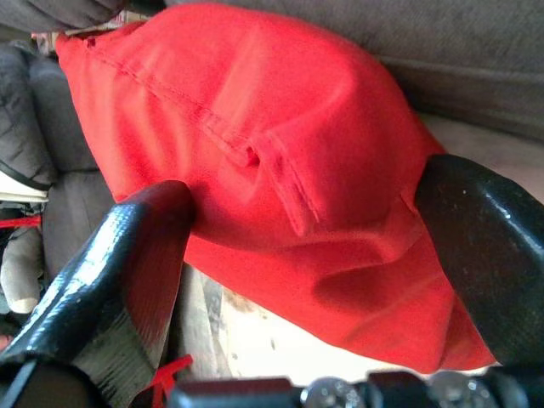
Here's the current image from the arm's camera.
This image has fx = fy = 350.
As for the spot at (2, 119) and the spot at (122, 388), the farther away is the spot at (2, 119).
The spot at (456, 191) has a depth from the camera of 7.9 centimetres.
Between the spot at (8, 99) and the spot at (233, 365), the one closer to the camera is the spot at (8, 99).
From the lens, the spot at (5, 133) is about 82.9 centimetres away.
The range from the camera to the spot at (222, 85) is 10.5 centimetres.
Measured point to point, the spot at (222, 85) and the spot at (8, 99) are 97.7 centimetres apart.
